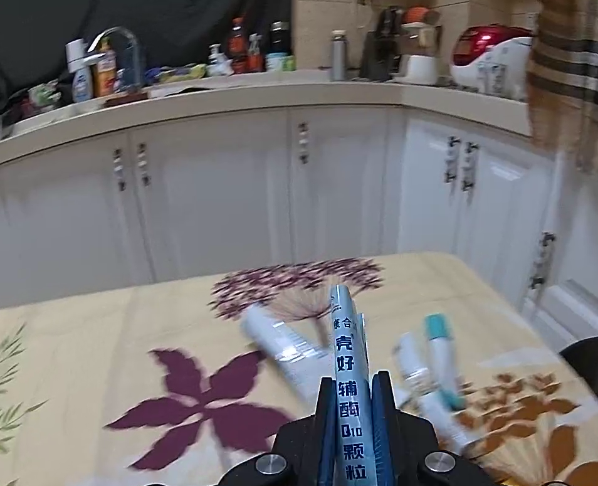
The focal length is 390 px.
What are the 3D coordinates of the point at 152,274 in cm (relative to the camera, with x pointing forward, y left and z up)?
(110.7, 44.7, -8.5)

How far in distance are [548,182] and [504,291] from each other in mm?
271

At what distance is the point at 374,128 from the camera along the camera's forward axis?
1.086m

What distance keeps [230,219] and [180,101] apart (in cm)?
36.8

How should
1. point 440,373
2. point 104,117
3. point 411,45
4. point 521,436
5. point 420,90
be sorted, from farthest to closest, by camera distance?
point 411,45, point 420,90, point 104,117, point 440,373, point 521,436

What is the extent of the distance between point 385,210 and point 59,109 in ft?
4.404

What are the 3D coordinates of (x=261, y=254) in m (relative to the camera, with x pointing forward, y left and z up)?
(1.177, 0.116, -0.033)

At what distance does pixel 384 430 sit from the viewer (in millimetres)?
81

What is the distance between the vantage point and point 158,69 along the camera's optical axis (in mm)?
1371

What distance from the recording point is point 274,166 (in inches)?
42.23

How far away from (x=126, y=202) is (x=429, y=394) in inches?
38.98

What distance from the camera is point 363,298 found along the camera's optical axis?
1.123 feet

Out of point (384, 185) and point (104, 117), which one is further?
point (384, 185)

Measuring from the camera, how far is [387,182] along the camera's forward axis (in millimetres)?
1172

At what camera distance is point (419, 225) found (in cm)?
110.6

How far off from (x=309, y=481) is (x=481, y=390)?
0.688 ft

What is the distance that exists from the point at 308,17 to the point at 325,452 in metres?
1.649

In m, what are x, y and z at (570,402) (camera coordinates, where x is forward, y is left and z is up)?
(0.201, -0.187, -0.107)

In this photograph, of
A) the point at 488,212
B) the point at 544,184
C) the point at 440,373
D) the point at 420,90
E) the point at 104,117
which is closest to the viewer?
the point at 440,373

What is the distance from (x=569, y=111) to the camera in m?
0.469

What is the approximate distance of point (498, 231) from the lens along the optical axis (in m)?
0.753

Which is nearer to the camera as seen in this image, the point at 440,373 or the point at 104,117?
the point at 440,373

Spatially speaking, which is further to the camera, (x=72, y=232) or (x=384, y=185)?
(x=384, y=185)
